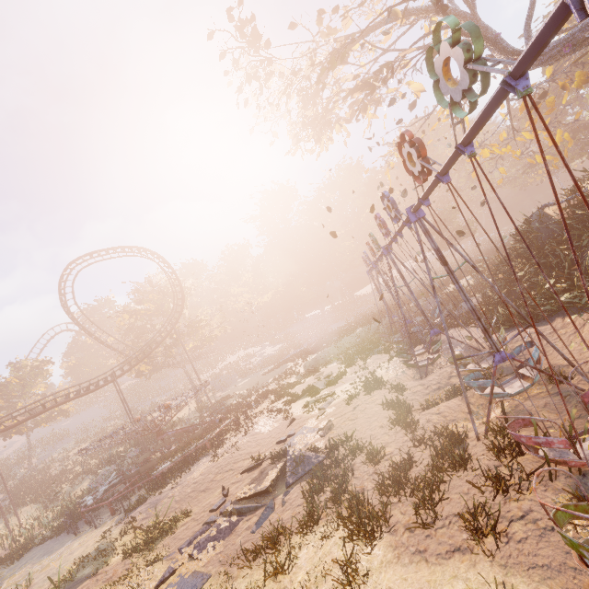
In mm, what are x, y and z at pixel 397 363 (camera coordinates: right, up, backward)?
(6326, -4227, -18156)

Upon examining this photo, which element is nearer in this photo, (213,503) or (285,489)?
(285,489)

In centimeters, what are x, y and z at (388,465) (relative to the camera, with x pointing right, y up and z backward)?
(276, -500, -862)

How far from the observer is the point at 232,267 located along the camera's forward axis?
77938 millimetres

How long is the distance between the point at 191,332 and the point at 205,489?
31733 mm

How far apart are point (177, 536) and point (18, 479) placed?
48.2 metres

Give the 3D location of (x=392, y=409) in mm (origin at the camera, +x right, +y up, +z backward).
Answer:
(3931, -4596, -11812)

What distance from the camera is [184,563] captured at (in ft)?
30.0

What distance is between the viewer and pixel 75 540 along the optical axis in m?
16.4

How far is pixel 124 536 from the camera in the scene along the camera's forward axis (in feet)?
42.9

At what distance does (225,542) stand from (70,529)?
17.8 m

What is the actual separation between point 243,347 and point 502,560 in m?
76.2

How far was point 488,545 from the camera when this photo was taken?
5039 mm

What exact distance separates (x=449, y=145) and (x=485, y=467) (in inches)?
592

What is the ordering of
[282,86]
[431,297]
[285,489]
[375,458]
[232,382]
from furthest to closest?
[232,382]
[431,297]
[282,86]
[285,489]
[375,458]

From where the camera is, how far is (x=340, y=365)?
79.7 feet

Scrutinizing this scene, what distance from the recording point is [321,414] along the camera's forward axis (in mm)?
15797

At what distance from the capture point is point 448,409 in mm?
10078

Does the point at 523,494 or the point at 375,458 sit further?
the point at 375,458

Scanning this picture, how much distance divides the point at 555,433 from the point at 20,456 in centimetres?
6914

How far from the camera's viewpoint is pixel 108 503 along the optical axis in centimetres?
1655

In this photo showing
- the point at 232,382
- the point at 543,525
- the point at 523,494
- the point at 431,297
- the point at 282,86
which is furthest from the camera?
the point at 232,382
